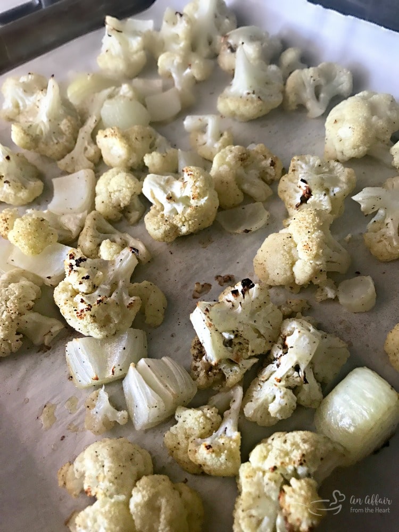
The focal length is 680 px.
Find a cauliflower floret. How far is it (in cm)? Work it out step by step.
Location: (294, 372)
Endpoints: (252, 420), (327, 334)
Size in the image = √((327 − 252)² + (420 − 334)²) = 114 px
Physical size ≈ 4.7 cm
Distance = focal length × physical size ÷ size in the image = 680 × 4.7 ÷ 114 = 28.0 cm
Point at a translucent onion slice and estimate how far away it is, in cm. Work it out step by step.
Location: (105, 357)
Endpoints: (69, 369), (146, 342)
Size in the image = √((146 − 69)² + (369 − 342)²) = 82 px
Physical size ≈ 3.6 cm
Distance = focal length × physical size ÷ size in the image = 680 × 3.6 ÷ 82 = 29.9 cm
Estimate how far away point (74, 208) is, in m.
0.348
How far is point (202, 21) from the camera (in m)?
0.398
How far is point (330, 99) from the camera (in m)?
0.372
